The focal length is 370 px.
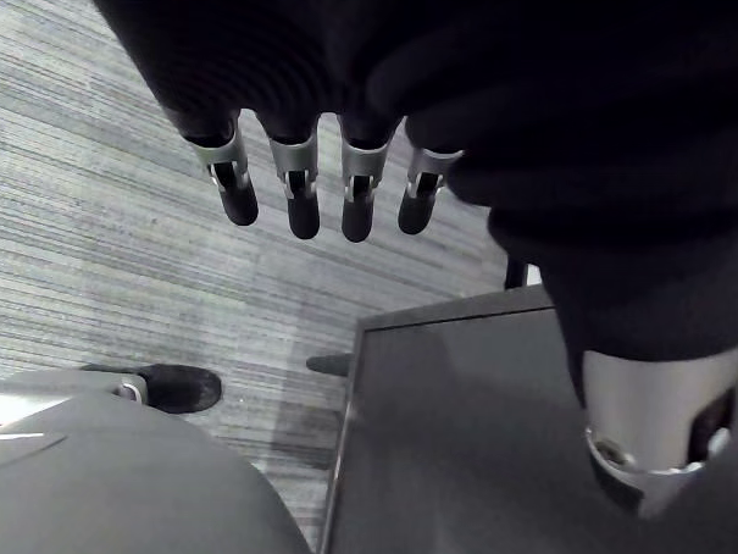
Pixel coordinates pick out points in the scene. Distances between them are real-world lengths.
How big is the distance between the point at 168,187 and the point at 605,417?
2.079ft

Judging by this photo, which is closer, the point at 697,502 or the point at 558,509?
the point at 697,502

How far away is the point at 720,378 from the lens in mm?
62

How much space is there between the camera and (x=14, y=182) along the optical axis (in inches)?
19.42

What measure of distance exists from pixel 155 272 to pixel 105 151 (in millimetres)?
186

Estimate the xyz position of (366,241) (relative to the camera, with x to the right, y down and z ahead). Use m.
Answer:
(-0.006, -0.070, 0.716)

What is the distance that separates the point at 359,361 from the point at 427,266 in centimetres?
37.6

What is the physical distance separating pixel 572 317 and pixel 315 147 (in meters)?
0.088

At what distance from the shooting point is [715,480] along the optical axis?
0.131 m

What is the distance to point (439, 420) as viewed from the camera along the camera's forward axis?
0.284m

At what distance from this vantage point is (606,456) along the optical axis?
84mm

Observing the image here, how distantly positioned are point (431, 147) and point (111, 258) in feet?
1.976

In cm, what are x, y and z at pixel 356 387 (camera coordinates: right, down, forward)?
(-1.5, 13.4, 44.0)

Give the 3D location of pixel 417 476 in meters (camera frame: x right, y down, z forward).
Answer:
(0.039, 0.162, 0.294)

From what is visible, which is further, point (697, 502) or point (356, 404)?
point (356, 404)

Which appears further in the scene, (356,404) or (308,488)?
(308,488)

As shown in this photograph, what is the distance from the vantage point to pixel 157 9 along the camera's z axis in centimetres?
5.8

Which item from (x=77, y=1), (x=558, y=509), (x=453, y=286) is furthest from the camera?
(x=453, y=286)

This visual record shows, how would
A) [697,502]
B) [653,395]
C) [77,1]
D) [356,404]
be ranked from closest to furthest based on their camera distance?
[653,395] < [697,502] < [356,404] < [77,1]

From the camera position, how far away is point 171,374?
0.534m

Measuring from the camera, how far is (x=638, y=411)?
0.072 meters

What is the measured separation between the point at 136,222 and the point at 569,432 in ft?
1.962

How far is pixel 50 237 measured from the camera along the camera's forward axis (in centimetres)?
50.5
